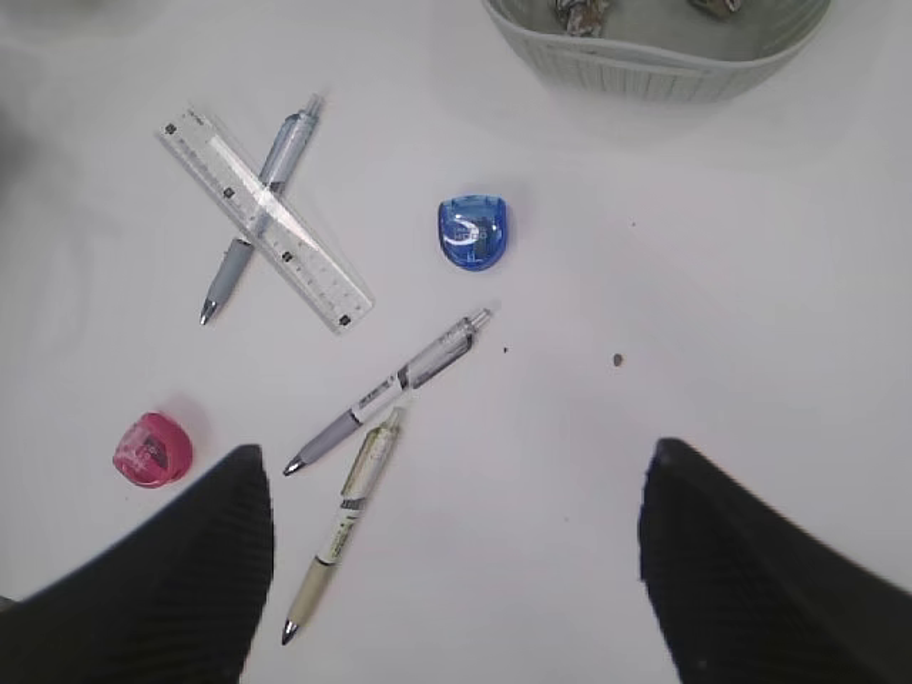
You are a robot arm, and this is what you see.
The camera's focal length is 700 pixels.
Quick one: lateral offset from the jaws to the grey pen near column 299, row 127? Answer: left by 3.2 inches
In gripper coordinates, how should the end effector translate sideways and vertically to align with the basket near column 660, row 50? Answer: right by 3.4 inches, then up by 2.1 inches
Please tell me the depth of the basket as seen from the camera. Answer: about 11.0 inches
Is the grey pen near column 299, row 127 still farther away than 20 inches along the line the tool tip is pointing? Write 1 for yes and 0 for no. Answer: 0
